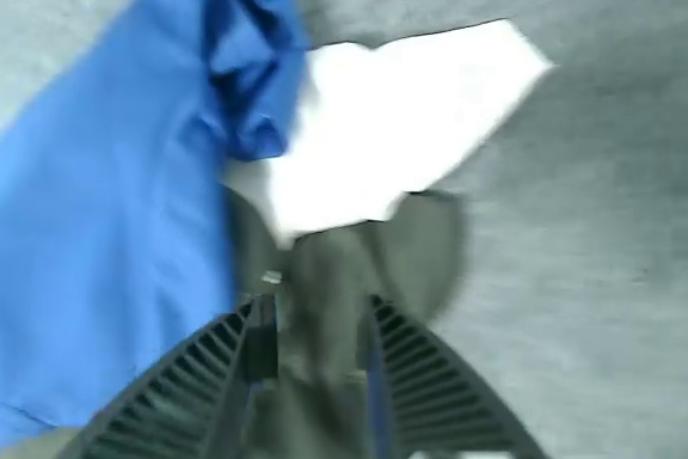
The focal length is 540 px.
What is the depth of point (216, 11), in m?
0.24
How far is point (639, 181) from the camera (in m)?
0.22
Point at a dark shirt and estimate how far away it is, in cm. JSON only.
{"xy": [416, 255], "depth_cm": 24.2}
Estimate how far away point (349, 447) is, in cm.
25.9
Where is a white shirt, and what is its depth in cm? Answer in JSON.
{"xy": [404, 123], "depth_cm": 24.3}
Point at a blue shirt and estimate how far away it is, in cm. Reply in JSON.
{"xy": [83, 277], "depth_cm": 21.0}
